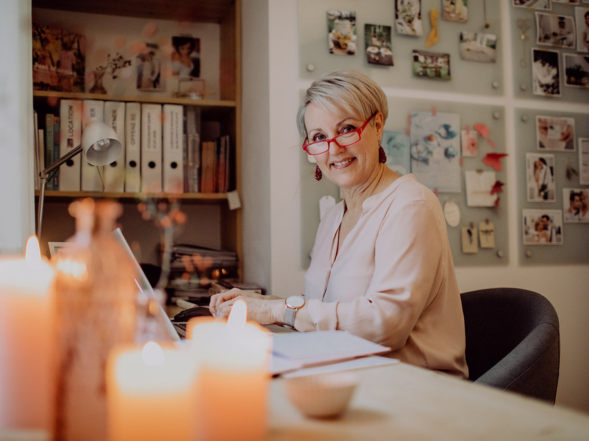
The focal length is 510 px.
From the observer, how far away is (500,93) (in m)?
2.27

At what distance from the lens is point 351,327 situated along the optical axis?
111cm

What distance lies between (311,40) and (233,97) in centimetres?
52

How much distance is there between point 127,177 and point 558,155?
1915mm

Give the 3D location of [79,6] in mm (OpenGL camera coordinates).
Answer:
(-1033, 1026, -2460)

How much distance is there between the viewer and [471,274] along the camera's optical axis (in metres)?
2.18

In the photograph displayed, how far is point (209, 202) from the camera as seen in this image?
253 cm

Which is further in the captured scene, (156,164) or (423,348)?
(156,164)

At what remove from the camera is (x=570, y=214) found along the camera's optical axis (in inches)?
91.0

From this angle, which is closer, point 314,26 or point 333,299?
point 333,299

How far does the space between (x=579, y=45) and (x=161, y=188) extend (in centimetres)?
202

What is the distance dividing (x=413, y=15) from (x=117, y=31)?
1.42 meters

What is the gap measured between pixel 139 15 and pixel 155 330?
242 centimetres

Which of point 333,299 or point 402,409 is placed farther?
point 333,299

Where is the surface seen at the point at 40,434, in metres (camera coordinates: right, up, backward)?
(-0.22, -0.19, -0.45)

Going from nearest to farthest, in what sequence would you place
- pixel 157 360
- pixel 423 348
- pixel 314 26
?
pixel 157 360 < pixel 423 348 < pixel 314 26

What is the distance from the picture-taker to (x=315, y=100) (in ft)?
4.96

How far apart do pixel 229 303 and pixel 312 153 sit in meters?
0.53

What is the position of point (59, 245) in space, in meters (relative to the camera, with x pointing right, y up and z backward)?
(-0.81, -0.08, -1.77)

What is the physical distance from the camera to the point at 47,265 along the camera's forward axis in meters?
0.47

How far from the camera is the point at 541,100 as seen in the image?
231cm

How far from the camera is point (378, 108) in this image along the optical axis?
1497mm

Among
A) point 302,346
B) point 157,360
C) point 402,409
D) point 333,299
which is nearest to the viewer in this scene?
point 157,360
